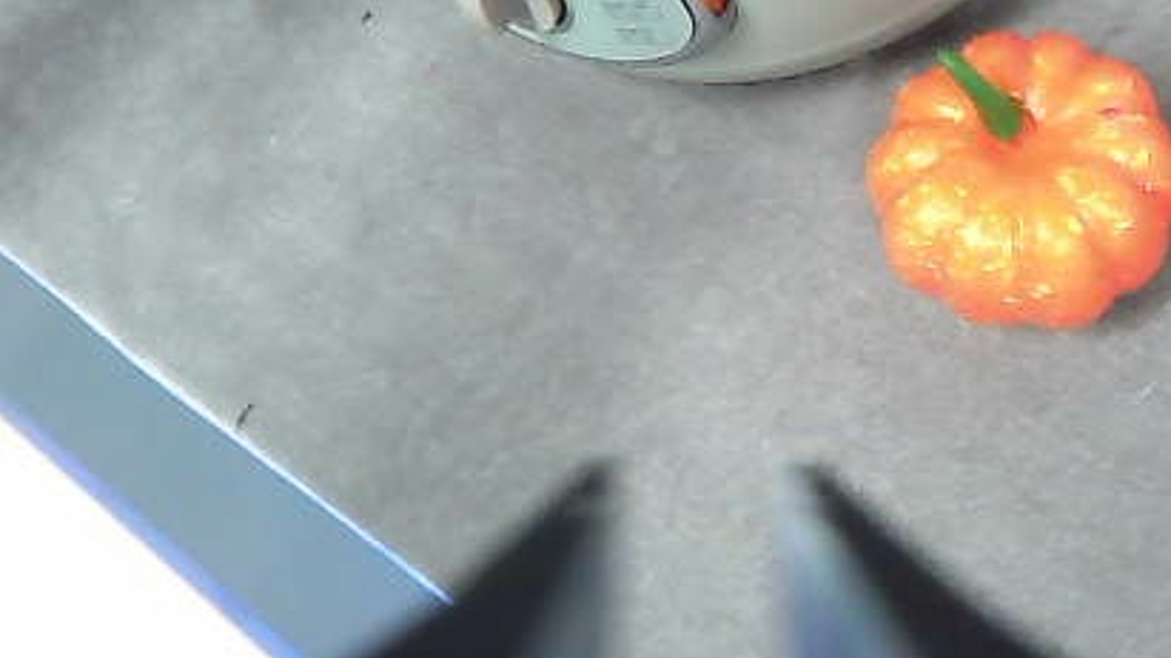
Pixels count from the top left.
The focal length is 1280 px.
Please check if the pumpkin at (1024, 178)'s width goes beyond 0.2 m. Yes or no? no
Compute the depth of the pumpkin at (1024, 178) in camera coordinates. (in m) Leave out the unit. 0.329
